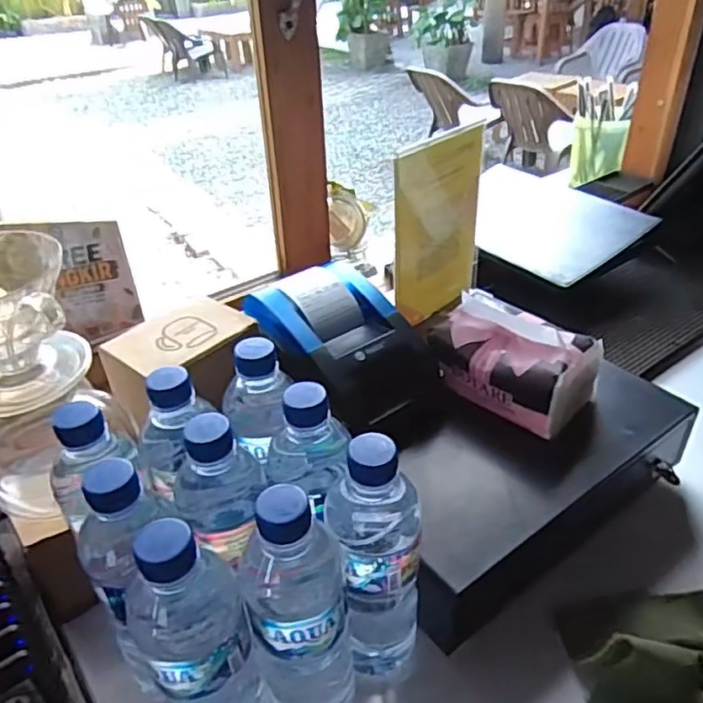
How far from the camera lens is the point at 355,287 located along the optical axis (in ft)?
1.990

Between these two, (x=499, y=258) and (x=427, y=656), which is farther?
(x=499, y=258)

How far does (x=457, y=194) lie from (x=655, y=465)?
34.3cm

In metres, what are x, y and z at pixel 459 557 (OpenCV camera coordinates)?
(0.081, 0.154, 0.462)

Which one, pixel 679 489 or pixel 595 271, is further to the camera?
pixel 595 271

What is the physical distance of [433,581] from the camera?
0.458 meters

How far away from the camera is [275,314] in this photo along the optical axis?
0.572 metres

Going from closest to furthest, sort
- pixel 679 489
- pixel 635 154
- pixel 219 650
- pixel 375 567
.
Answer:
pixel 219 650, pixel 375 567, pixel 679 489, pixel 635 154

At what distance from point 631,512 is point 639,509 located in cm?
1.4

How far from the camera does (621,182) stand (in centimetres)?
115.6

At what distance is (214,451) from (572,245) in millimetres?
705

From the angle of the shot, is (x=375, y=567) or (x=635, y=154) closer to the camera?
(x=375, y=567)

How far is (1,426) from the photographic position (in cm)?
50.2

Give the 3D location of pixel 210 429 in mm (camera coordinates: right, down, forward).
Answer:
(-92, 51, 404)

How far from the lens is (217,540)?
418 mm

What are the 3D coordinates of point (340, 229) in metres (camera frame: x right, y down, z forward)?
(-0.015, -0.170, 0.863)

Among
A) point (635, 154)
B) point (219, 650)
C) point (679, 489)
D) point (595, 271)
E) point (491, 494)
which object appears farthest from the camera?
point (635, 154)

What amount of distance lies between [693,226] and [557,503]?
2.239 ft

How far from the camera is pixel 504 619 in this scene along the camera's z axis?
51.2cm

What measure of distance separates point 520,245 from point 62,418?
73.5 cm

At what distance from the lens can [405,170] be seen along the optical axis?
607 millimetres

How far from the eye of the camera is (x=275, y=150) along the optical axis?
0.747 m

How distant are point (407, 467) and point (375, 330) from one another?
5.35 inches
